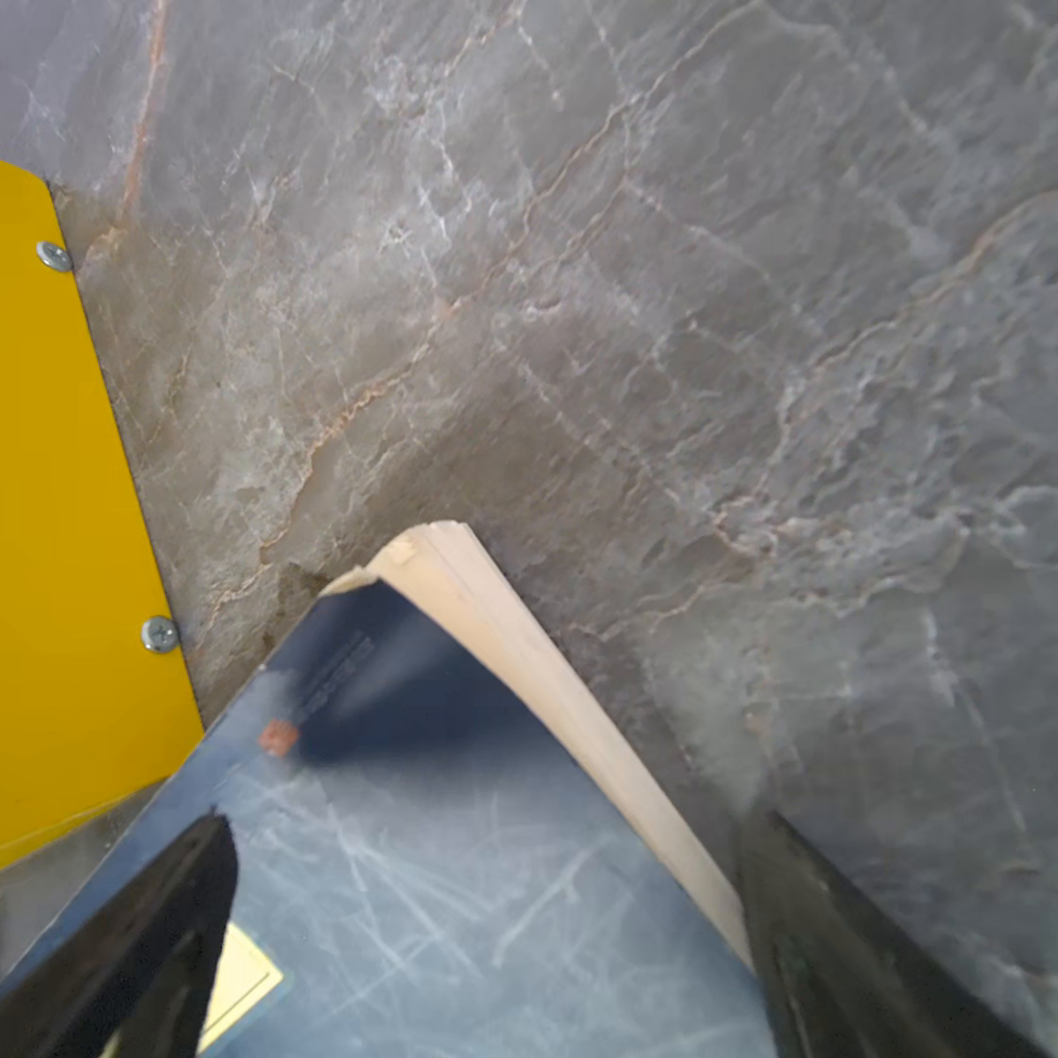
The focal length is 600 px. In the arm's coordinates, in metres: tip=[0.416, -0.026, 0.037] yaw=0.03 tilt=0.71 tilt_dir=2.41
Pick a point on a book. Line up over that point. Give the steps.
Book: pixel (483, 899)
Spot straight below the gripper: (546, 789)
Offset right in the picture ≈ -0.005 m
Offset up in the picture ≈ -0.014 m
Picture right, in the arm's axes = (cos(yaw), sin(yaw)) = (cos(0.03), sin(0.03)) = (1.000, 0.030)
Picture up, in the arm's axes = (-sin(yaw), cos(yaw)) = (-0.030, 1.000)
Move = offset right × picture right + offset up × picture up = -0.005 × (1.000, 0.030) + (-0.014) × (-0.030, 1.000) = (-0.005, -0.014) m
Target = tip + move = (0.416, -0.026) + (-0.005, -0.014) = (0.411, -0.040) m
Distance to move = √((-0.005)² + (-0.014)²) = 0.015 m
Lined up before the move (within 0.02 m)? 0.015 < 0.02, so yes
